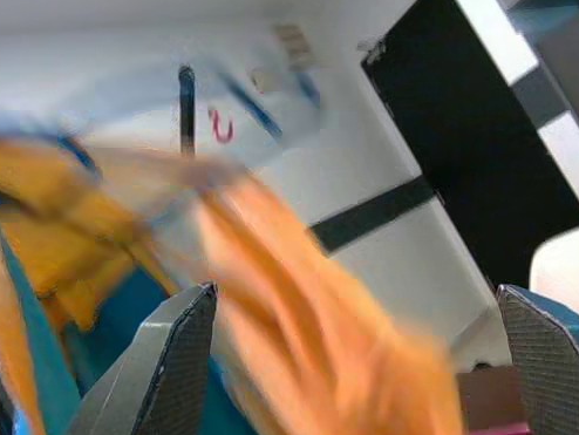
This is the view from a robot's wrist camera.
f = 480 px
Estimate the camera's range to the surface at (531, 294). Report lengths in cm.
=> 10.8 centimetres
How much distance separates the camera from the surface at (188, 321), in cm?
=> 9.5 centimetres
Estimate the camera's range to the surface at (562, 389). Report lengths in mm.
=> 84 millimetres
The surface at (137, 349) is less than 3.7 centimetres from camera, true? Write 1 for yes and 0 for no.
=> 0
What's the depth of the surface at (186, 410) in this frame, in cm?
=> 8.7 centimetres
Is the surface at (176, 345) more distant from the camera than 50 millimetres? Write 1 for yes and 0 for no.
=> 1
